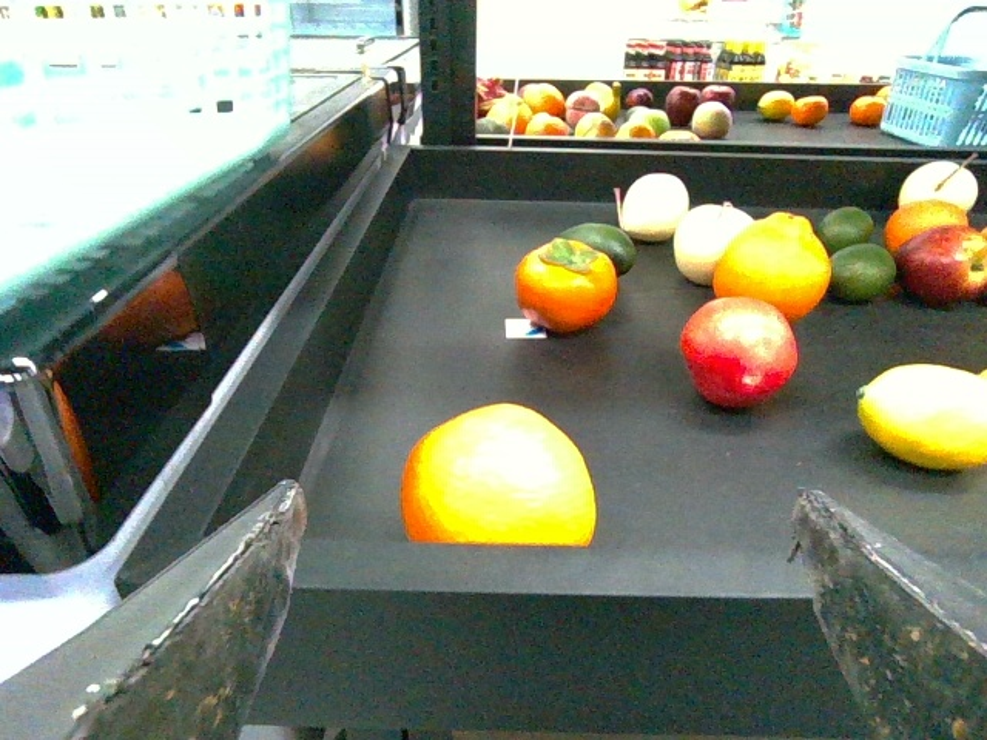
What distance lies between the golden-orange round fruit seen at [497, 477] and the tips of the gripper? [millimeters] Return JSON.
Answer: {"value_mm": 179}
